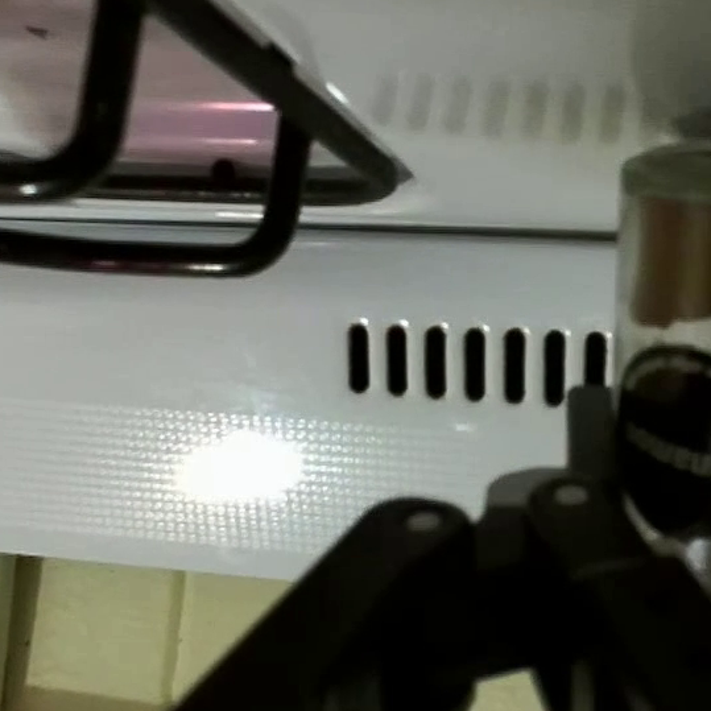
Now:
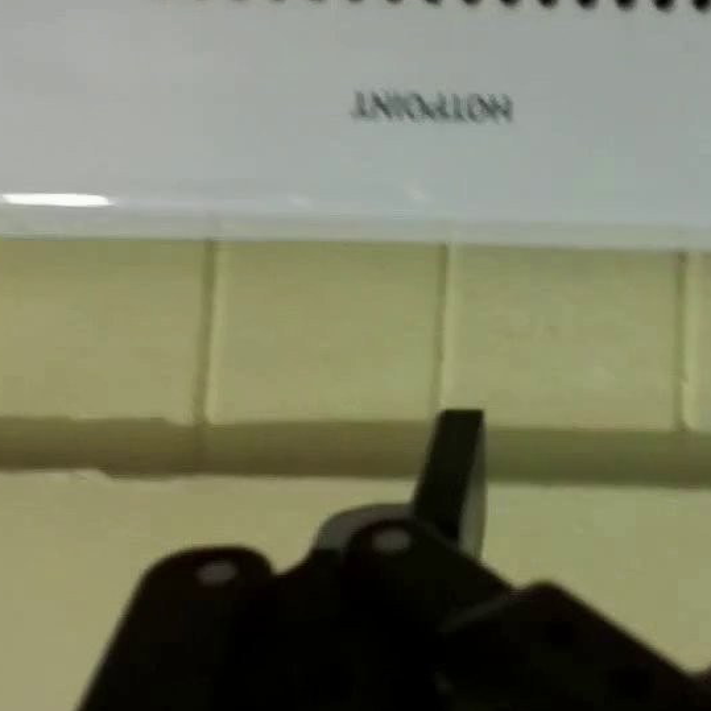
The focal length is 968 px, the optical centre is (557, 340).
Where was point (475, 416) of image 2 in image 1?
on the gripper
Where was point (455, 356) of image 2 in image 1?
hidden
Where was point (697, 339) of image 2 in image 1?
out of view
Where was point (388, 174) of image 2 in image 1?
hidden
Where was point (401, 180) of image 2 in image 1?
hidden
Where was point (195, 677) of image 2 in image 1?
on the gripper
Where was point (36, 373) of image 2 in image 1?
hidden
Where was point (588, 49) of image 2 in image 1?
out of view
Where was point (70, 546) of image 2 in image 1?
out of view
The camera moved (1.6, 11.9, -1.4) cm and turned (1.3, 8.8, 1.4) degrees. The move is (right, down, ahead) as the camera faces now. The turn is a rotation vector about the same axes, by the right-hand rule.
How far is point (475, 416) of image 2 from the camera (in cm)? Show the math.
In image 1: it moves with the camera, so can't triangulate
Depth by eye ≈ 14.9 cm
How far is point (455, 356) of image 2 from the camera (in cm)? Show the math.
In image 1: hidden, so can't triangulate
Depth by eye ≈ 33.0 cm
